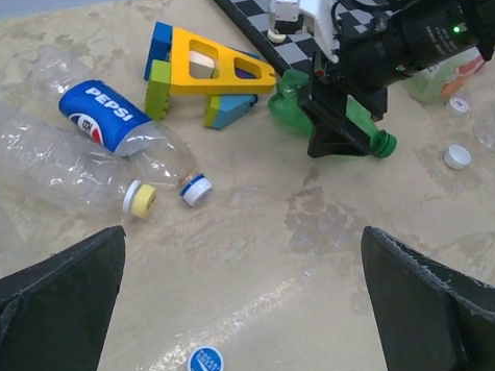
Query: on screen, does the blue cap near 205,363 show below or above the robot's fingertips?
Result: Below
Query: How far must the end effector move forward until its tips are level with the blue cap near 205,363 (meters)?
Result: Roughly 0.019 m
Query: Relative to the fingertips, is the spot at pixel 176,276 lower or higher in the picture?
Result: Lower
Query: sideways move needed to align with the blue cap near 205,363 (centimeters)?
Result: Left 3.8 cm
